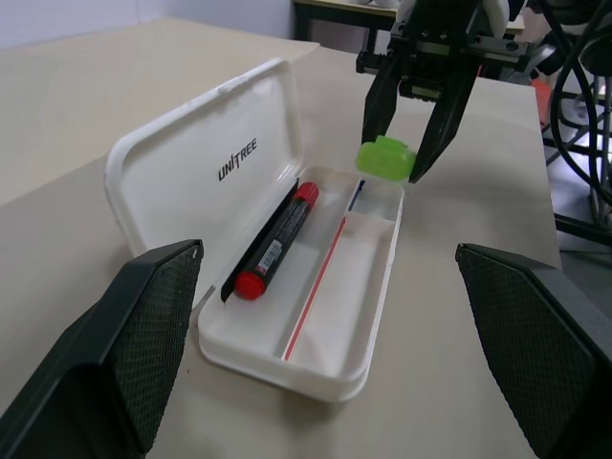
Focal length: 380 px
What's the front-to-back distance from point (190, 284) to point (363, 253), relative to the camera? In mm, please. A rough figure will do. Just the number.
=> 163
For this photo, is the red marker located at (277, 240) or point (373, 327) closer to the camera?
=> point (373, 327)
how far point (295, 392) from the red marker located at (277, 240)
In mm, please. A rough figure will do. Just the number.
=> 97
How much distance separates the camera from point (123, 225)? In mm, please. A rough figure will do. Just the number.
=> 150
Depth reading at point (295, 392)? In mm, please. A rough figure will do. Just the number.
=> 177
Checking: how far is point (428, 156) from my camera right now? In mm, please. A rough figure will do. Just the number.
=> 212
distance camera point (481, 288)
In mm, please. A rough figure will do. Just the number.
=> 91
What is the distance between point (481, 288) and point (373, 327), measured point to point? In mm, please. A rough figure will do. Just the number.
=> 112
